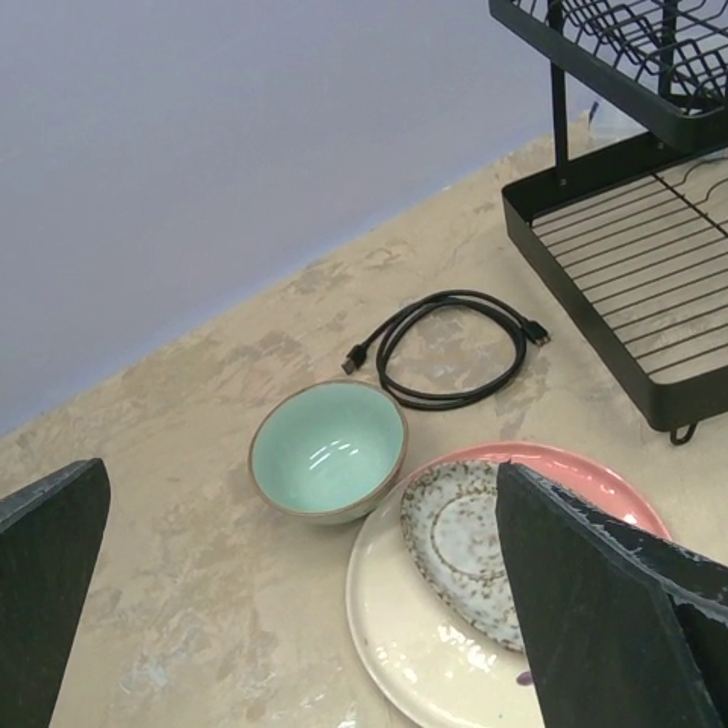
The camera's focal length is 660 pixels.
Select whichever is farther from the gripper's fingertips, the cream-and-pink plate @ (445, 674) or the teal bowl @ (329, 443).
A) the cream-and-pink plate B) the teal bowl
B) the teal bowl

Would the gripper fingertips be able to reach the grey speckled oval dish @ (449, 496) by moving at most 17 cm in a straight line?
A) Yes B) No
B) No

